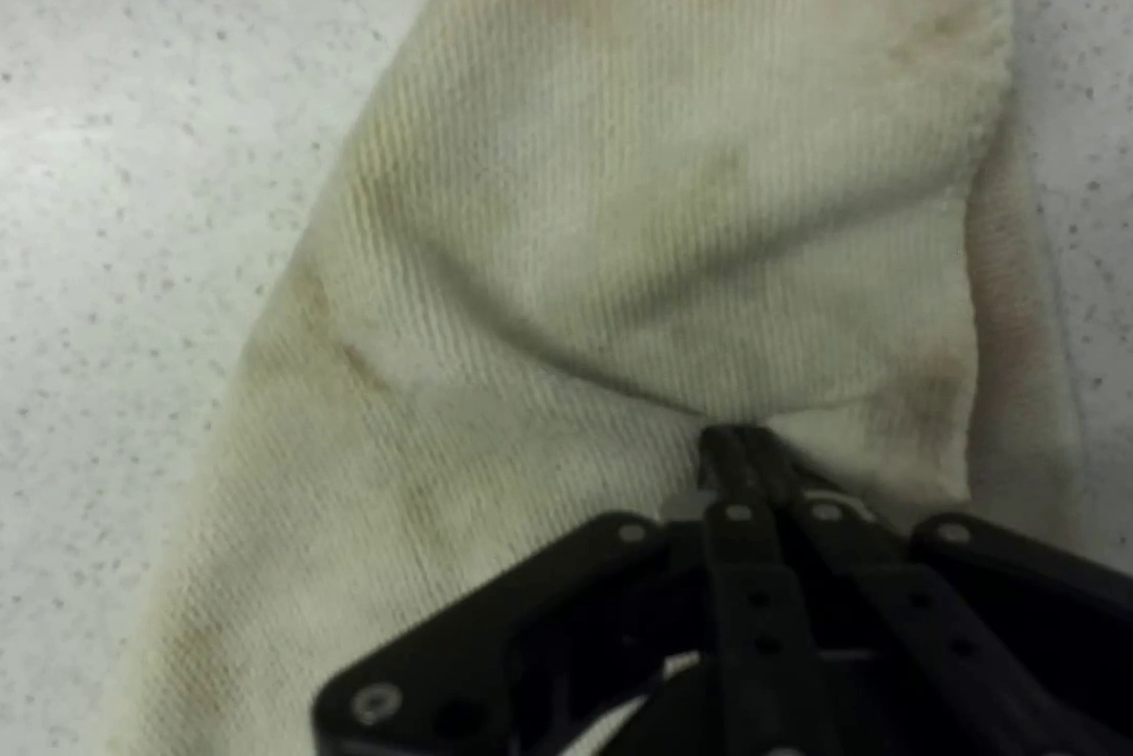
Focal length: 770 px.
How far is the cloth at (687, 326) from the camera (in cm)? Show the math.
Actual span ~ 17.3 cm
Edges: (227, 399), (1047, 269)
Apparent span = sqrt((1047 - 227)**2 + (399 - 269)**2) = 830 px
Distance = focal length * actual span / apparent span = 770 * 17.3 / 830 = 16.0 cm
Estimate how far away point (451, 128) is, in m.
0.15
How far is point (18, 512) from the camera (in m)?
0.18
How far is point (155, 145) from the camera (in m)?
0.16
